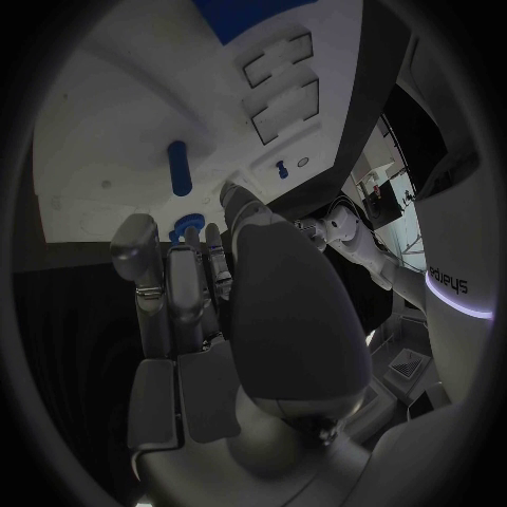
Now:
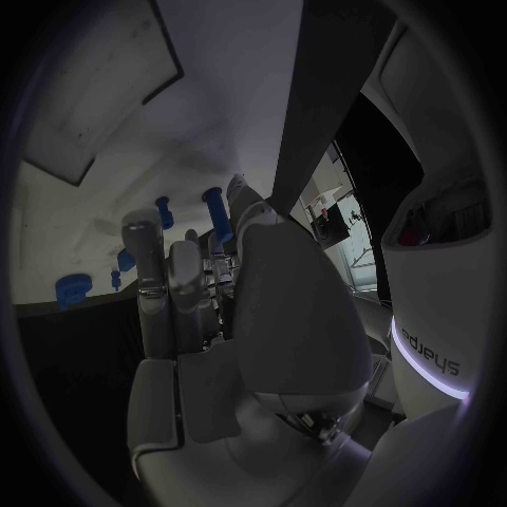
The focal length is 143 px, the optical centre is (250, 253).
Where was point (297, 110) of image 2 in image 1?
[351, 114]
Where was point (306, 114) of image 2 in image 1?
[356, 115]
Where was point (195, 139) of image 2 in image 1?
[306, 132]
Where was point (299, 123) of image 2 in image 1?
[352, 120]
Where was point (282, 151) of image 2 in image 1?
[342, 136]
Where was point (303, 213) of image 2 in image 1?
[355, 190]
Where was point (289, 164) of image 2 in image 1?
[346, 143]
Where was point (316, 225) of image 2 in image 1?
[368, 202]
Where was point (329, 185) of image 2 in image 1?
[380, 160]
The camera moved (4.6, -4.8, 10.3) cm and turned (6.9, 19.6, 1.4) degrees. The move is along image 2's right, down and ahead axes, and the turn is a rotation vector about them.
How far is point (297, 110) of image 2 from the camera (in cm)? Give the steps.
Same point in image 1: (351, 114)
Lens distortion: too large to triangulate
Estimated depth: about 9.1 cm
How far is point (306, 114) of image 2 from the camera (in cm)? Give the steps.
Same point in image 1: (356, 115)
Lens distortion: too large to triangulate
Estimated depth: about 9.9 cm
